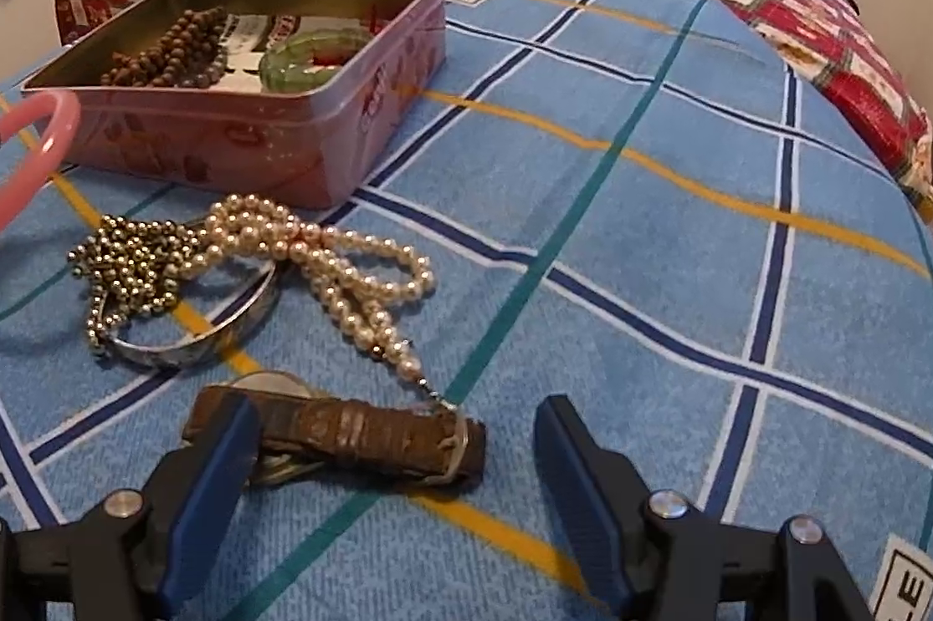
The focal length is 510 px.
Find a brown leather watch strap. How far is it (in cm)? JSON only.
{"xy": [357, 435], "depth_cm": 11.6}
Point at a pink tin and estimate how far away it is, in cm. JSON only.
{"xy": [292, 148], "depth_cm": 17.3}
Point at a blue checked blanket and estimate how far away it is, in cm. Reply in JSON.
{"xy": [655, 227], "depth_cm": 16.6}
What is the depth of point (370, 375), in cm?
14.2
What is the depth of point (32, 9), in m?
1.436
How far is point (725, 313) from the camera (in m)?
0.139
